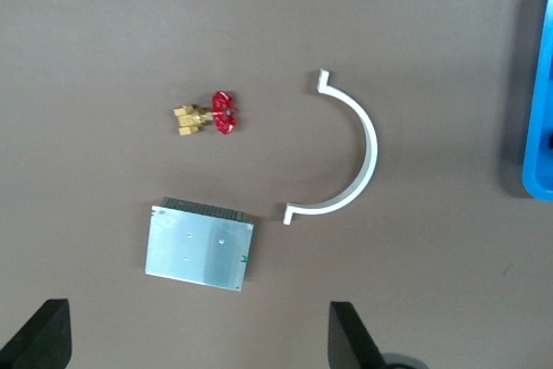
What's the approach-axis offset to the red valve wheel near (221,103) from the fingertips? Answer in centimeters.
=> 36
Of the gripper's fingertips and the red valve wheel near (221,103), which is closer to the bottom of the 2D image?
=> the gripper's fingertips
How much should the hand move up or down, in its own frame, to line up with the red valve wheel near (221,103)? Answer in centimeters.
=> up by 10
